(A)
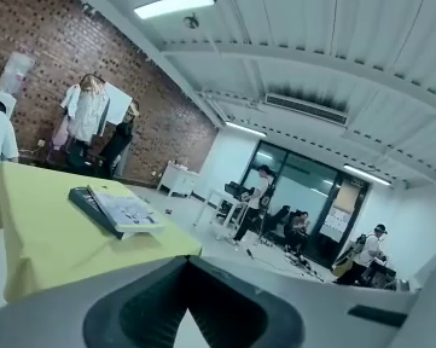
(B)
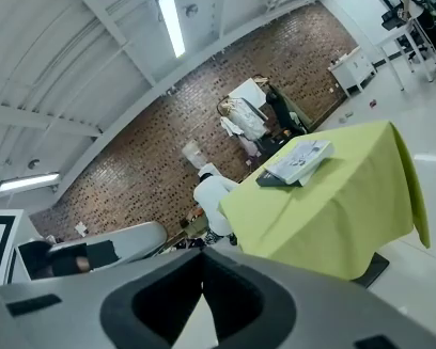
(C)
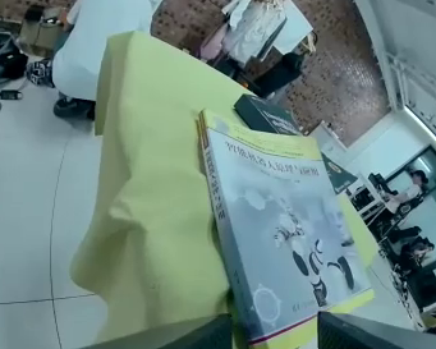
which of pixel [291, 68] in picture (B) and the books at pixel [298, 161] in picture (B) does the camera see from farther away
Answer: Pixel [291, 68] in picture (B)
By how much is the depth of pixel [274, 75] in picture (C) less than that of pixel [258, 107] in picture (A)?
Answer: 1.69 m
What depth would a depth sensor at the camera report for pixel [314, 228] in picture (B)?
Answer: Around 0.36 m
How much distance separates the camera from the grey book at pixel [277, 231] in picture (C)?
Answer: Around 0.16 m
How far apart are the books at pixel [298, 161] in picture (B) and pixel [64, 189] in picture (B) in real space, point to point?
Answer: Around 4.51 m
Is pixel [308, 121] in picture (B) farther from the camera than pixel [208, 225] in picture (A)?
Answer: No
